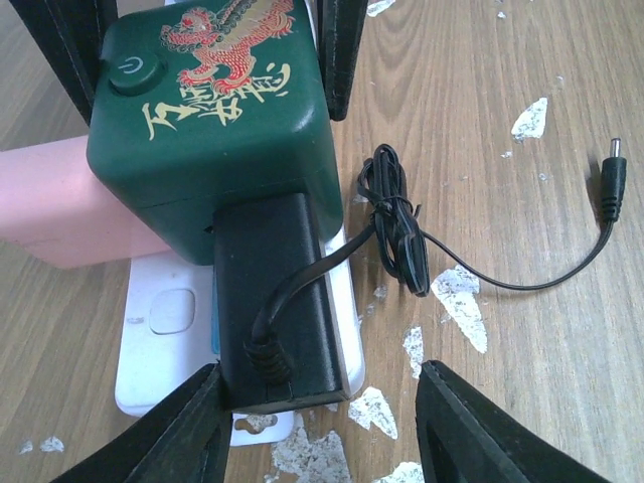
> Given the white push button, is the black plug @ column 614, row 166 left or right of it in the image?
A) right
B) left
A)
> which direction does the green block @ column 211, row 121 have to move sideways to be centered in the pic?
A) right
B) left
A)
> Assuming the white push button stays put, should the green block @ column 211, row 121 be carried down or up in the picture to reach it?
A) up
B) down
B)
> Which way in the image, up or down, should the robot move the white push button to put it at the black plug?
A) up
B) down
A)
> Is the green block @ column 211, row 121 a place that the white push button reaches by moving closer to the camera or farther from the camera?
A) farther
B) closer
B)
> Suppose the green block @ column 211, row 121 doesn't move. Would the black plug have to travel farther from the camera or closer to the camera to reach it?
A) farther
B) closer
B)
